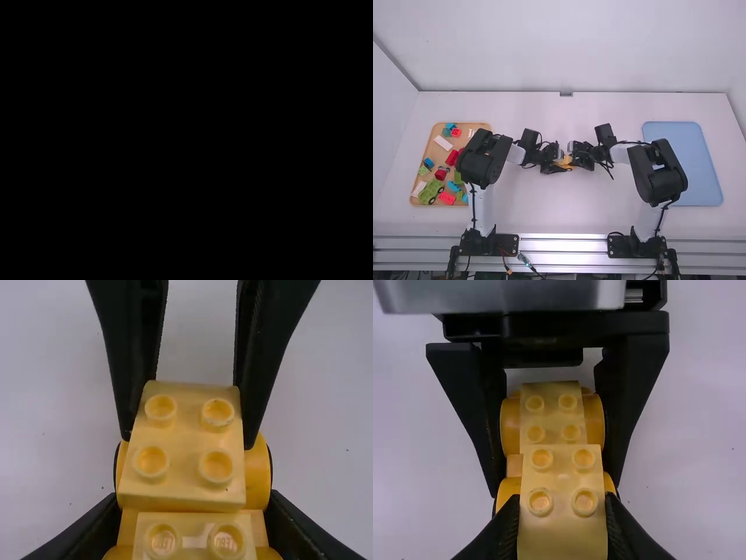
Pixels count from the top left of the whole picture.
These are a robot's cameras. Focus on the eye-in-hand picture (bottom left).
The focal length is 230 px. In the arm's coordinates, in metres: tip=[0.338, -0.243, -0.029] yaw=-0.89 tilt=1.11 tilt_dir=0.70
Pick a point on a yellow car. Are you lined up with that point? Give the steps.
Yellow car: pixel (256, 475)
Where the gripper would land if it went straight down: (192, 504)
Gap right in the image ≈ 0.023 m
Gap up in the image ≈ 0.003 m
Image right, in the arm's axes = (cos(yaw), sin(yaw)) = (cos(-0.89), sin(-0.89)) = (0.629, -0.777)
Image up, in the arm's axes = (-sin(yaw), cos(yaw)) = (0.777, 0.629)
Move = gap right × image right + gap up × image up = 0.023 × (0.629, -0.777) + 0.003 × (0.777, 0.629) = (0.017, -0.016) m
New position = tip + move = (0.338, -0.243) + (0.017, -0.016) = (0.355, -0.259) m
Distance to move = √(0.017² + (-0.016)²) = 0.023 m
Lined up (within 0.02 m)? 0.023 ≥ 0.02, so no
